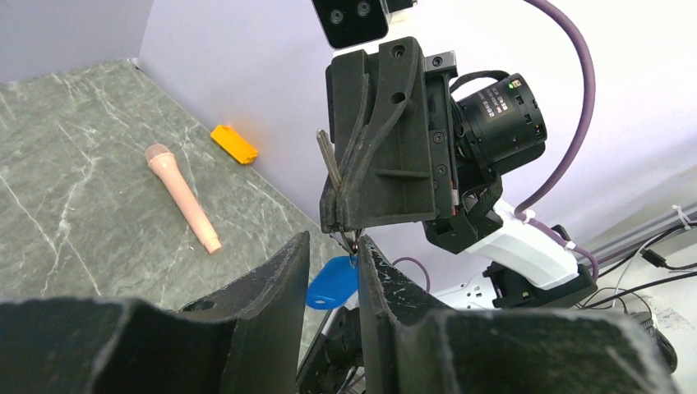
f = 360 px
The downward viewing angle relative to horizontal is 35°.
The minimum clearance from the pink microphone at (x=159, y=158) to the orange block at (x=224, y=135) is 14.4 centimetres.
